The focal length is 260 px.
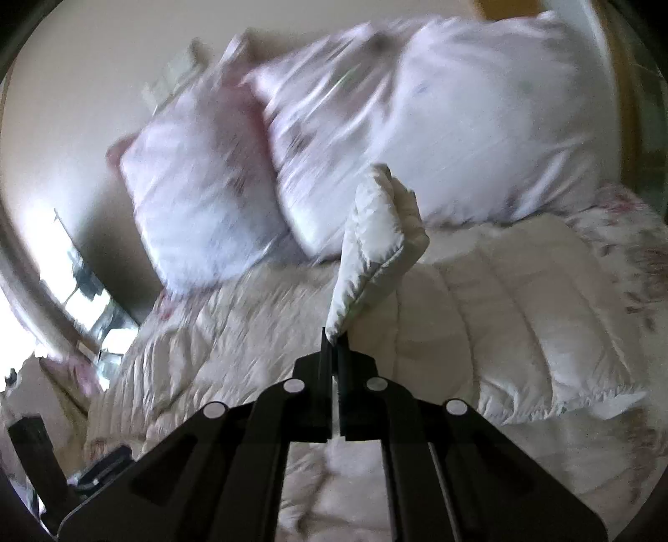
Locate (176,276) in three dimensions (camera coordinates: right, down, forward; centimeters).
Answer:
(-34.2, 0.8, 48.5)

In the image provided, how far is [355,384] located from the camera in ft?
0.27

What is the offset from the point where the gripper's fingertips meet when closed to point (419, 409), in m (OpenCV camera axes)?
(0.025, 0.005, -0.063)

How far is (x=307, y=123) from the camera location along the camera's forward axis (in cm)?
31.0

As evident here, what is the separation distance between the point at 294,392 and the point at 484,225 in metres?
0.32

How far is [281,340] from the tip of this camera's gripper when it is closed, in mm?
177

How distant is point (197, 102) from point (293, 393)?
46.4 cm

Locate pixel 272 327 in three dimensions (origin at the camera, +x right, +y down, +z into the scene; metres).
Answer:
(-0.076, 0.069, 0.310)

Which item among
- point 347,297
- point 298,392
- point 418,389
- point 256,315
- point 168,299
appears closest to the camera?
point 298,392

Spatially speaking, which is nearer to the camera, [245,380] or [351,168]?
[245,380]

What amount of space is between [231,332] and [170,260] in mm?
270

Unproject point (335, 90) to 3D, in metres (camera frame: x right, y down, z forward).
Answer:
(0.003, -0.238, 0.273)

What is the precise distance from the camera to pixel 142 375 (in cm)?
35.0

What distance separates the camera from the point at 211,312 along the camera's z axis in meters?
0.38

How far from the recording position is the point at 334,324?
4.35 inches

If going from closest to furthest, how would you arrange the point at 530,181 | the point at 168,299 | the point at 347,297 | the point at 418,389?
the point at 347,297
the point at 418,389
the point at 530,181
the point at 168,299

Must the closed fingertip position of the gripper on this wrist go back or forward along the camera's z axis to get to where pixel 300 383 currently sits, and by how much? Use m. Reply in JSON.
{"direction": "back", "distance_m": 0.049}

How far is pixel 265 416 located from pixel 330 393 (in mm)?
24

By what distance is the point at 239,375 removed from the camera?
266 millimetres

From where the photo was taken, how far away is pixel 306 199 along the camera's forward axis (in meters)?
0.35

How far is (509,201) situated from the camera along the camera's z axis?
257 millimetres

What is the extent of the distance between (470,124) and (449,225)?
0.433 feet

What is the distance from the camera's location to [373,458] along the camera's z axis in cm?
14.9

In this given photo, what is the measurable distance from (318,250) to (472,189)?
23.1 cm

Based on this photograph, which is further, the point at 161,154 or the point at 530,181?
the point at 161,154

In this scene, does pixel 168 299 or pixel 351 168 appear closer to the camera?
pixel 351 168

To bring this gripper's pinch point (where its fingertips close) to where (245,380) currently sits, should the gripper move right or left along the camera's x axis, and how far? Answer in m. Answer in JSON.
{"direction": "left", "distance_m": 0.100}
